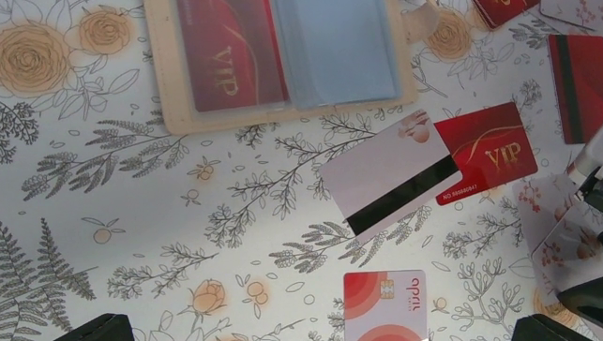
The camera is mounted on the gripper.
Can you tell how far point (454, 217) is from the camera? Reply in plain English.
262mm or so.
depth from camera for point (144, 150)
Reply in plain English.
I'd say 231mm.
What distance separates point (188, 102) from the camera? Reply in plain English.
It's 236mm away.
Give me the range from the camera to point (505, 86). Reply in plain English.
Roughly 288mm from the viewpoint.
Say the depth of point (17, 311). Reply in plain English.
Somewhere near 205mm.
